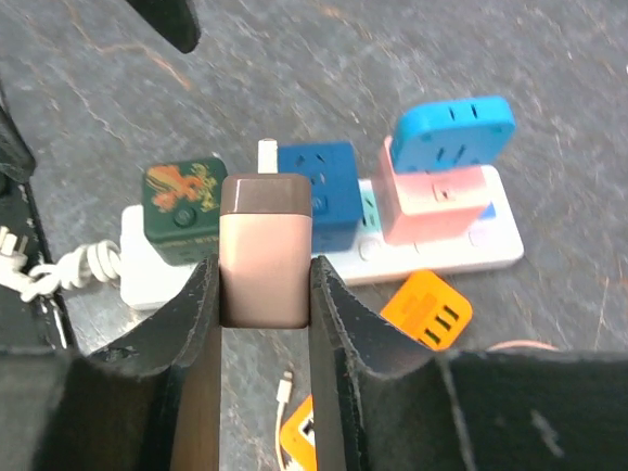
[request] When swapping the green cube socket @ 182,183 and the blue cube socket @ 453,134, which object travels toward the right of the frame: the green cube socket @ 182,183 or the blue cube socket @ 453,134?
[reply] The green cube socket.
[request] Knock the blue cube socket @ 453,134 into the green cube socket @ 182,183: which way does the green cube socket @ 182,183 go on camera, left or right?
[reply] Left.
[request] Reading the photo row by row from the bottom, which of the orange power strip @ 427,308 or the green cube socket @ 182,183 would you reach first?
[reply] The orange power strip.
